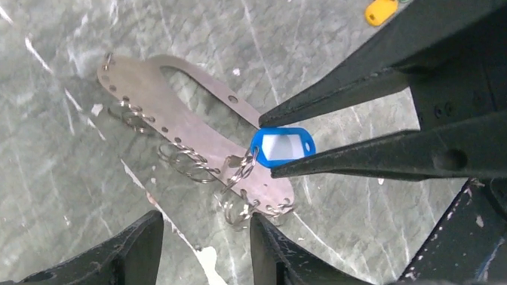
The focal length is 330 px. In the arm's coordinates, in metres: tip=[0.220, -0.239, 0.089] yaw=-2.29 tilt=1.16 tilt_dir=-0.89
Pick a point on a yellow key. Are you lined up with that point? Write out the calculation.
Yellow key: at (376, 17)
Spot straight below the gripper: (169, 229)
Error right in the image ≈ 0.198 m
Error up in the image ≈ 0.217 m
Image right, in the arm's axes = (cos(yaw), sin(yaw)) = (cos(-2.29), sin(-2.29)) = (-0.659, -0.752)
Image up, in the arm's axes = (-sin(yaw), cos(yaw)) = (0.752, -0.659)
Move = error right × image right + error up × image up = 0.198 × (-0.659, -0.752) + 0.217 × (0.752, -0.659) = (0.033, -0.292) m
Target = tip + move = (0.220, -0.239) + (0.033, -0.292) = (0.253, -0.531) m
Distance to move = √(0.033² + (-0.292)²) = 0.294 m
Lined up (within 0.02 m)? 0.294 ≥ 0.02, so no
